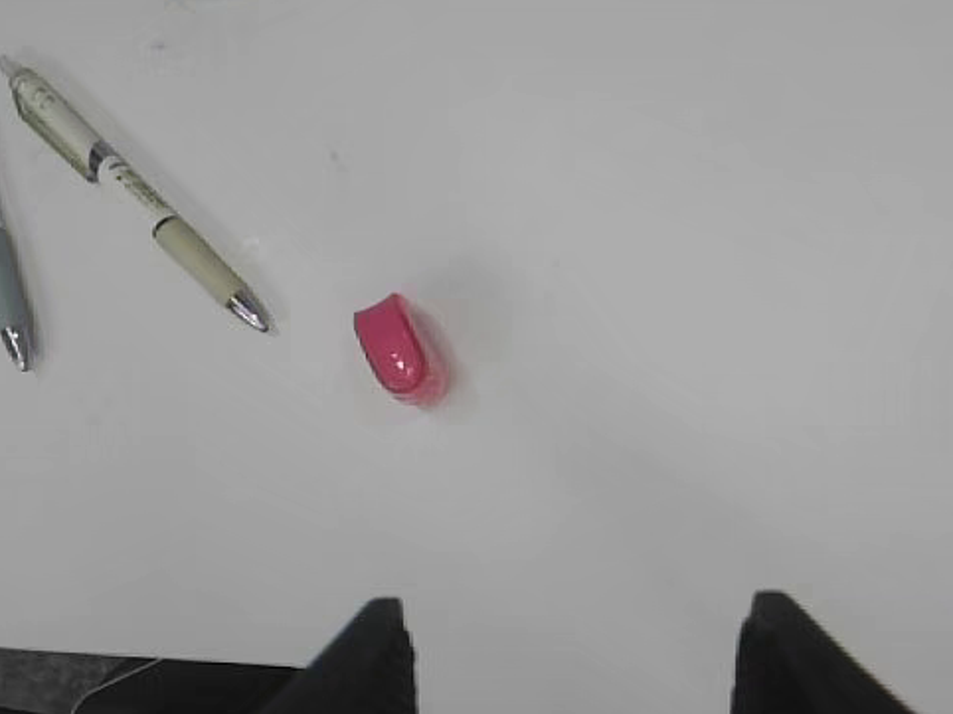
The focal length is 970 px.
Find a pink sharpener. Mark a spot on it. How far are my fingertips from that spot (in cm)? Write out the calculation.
Where the fingertips would meet: at (569, 623), depth ≈ 12.1 cm
Pink sharpener: at (402, 353), depth ≈ 32.9 cm
Ahead = object depth − fingertip depth = 32.9 − 12.1 = 20.8 cm
Right of the fingertips ≈ -5.9 cm
Down from the fingertips ≈ -4.8 cm
Distance = √(ahead² + right² + down²) = √(20.8² + (-5.9)² + (-4.8)²) = 22.1 cm
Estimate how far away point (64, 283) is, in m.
0.38
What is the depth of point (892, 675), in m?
0.35
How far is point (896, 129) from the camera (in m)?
0.36
